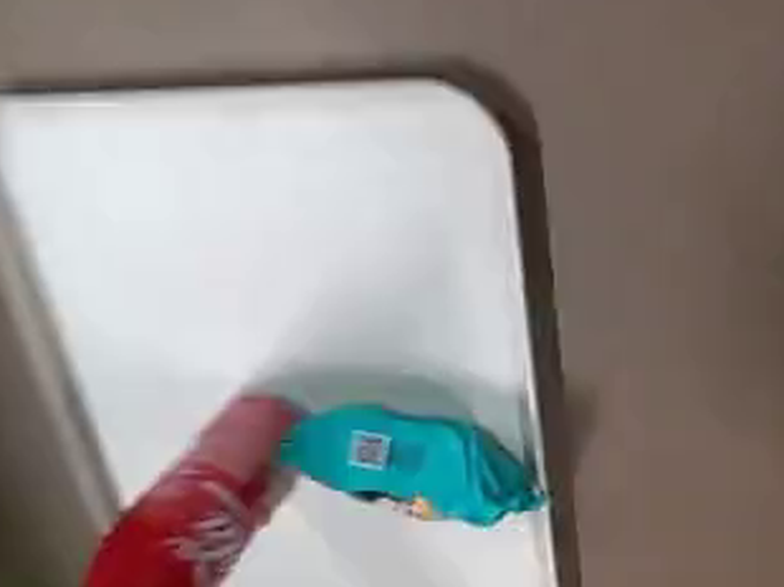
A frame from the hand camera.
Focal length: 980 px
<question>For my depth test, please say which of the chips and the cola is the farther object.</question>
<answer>chips</answer>
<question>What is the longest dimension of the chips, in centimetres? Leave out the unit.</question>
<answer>12.2</answer>
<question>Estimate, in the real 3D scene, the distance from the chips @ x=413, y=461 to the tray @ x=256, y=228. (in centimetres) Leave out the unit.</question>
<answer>12.8</answer>
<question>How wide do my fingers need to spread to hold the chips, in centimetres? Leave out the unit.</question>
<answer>3.9</answer>
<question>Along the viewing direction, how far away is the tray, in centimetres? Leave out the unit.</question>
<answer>44.7</answer>
